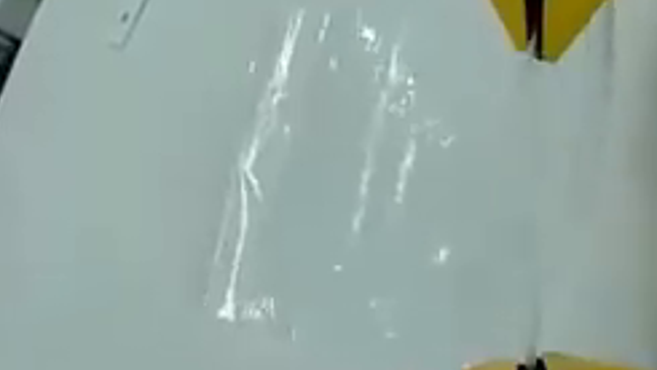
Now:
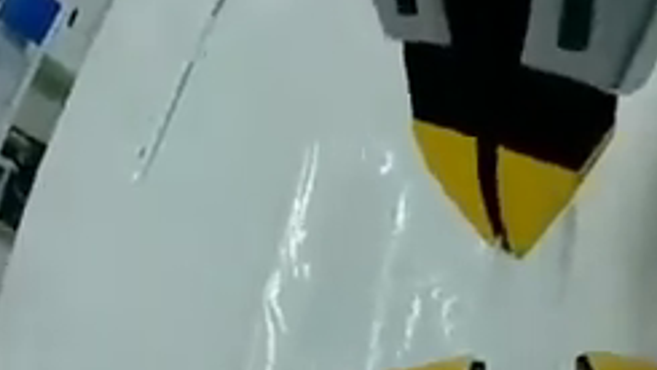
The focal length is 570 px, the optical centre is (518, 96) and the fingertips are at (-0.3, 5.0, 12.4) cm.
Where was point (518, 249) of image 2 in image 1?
[552, 52]
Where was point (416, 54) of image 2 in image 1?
out of view
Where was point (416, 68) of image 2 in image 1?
out of view
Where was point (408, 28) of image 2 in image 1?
out of view
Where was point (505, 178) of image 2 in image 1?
out of view
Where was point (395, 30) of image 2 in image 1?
out of view
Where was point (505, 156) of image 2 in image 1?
out of view
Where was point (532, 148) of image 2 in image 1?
out of view
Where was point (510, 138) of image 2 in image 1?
out of view
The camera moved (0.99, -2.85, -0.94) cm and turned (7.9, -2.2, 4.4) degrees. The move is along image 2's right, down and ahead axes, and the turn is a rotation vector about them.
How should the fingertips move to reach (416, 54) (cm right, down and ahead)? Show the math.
In image 1: out of view, so can't triangulate
Estimated depth ≈ 13.4 cm
Right of the camera = (x - centre x) * depth / focal length = (416 - 518) * 13.4 / 570 = -2.4 cm
Down from the camera = (y - centre y) * depth / focal length = (54 - 96) * 13.4 / 570 = -1.0 cm
Offset = (right, down, depth) - fingertips = (-2.4, -1.0, 13.4) - (-0.3, 5.0, 12.4) = (-2.1, -6.0, 1.0) cm
Between the fingers? no
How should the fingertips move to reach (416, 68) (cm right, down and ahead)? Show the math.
In image 1: out of view, so can't triangulate
Estimated depth ≈ 13.6 cm
Right of the camera = (x - centre x) * depth / focal length = (416 - 518) * 13.6 / 570 = -2.4 cm
Down from the camera = (y - centre y) * depth / focal length = (68 - 96) * 13.6 / 570 = -0.7 cm
Offset = (right, down, depth) - fingertips = (-2.4, -0.7, 13.6) - (-0.3, 5.0, 12.4) = (-2.1, -5.7, 1.2) cm
Between the fingers? no
